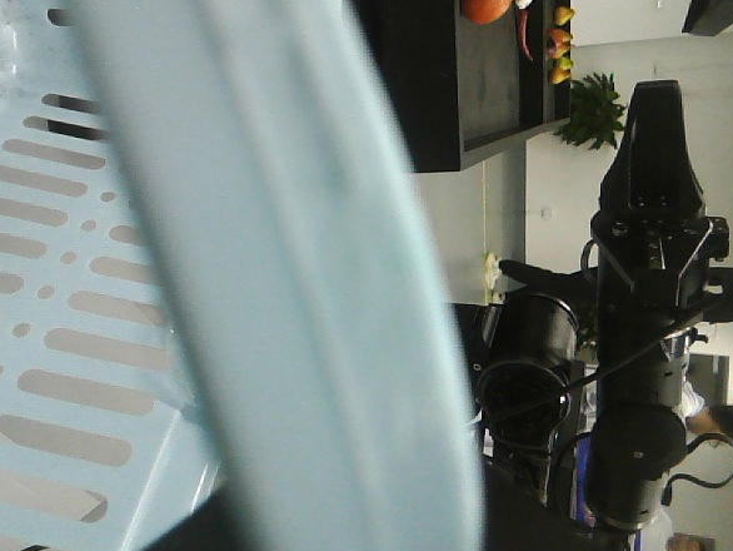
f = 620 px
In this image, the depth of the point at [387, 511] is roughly 6.4 centimetres.
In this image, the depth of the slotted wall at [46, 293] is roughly 24.8 centimetres.
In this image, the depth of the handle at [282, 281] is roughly 5.4 centimetres.
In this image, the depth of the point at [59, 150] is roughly 29.0 centimetres.
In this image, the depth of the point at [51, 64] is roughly 30.1 centimetres.
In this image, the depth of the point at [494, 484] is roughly 8.0 centimetres.
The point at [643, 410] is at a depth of 35.7 centimetres.
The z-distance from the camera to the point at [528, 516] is 7.4 centimetres.
